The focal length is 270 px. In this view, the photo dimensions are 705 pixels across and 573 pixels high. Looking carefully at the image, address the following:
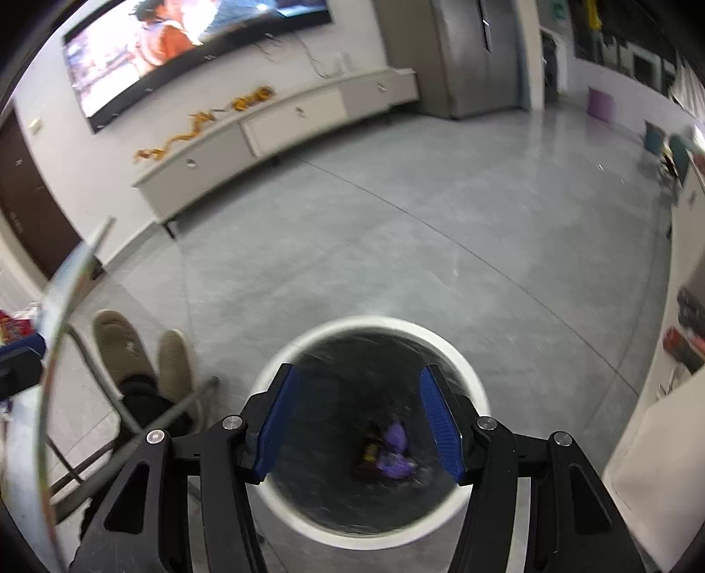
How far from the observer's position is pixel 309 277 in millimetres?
751

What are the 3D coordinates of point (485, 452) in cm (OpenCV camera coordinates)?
(3.7, 4.4, 6.3)

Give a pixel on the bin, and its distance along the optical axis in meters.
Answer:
(372,430), 0.394 meters

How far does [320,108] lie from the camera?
48.23 inches

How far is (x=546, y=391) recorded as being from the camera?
1.394 feet

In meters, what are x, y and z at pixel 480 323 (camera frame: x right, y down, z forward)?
(0.267, 0.050, 0.553)

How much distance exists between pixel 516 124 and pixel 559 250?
4.388 ft

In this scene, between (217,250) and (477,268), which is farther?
(217,250)

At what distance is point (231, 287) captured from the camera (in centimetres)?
81.2

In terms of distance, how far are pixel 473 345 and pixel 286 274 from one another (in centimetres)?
54.8

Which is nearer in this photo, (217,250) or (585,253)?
(585,253)

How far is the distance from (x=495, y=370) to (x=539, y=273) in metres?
0.313

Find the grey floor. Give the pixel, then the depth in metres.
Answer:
(397,247), 0.752 metres

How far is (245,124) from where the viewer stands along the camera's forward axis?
1.073m

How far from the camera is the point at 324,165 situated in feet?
4.086

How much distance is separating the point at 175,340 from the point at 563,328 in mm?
889

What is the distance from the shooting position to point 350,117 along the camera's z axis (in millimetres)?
1346

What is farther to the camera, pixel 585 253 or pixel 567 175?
pixel 567 175

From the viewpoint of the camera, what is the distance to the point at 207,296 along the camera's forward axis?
81.8 centimetres
